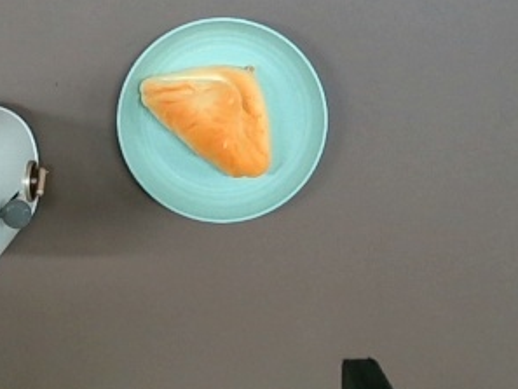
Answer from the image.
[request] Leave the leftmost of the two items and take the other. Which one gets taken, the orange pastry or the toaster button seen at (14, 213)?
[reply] the orange pastry
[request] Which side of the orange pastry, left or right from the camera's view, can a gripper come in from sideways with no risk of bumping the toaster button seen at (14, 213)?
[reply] right
